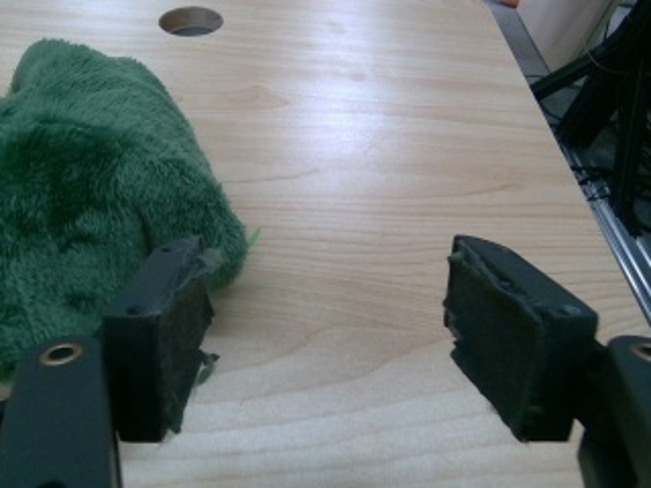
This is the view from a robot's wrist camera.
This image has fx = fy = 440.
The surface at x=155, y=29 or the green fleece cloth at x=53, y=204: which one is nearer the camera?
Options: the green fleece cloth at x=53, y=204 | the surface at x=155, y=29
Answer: the green fleece cloth at x=53, y=204
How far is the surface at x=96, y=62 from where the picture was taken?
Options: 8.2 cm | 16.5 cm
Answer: 16.5 cm
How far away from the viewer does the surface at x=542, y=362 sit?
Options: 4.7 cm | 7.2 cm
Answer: 7.2 cm
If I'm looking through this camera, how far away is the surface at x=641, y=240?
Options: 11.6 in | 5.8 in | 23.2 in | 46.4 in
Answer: 46.4 in
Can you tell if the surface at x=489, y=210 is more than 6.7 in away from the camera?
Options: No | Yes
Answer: Yes
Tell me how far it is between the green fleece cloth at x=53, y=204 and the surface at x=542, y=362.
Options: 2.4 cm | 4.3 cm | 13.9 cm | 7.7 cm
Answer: 13.9 cm
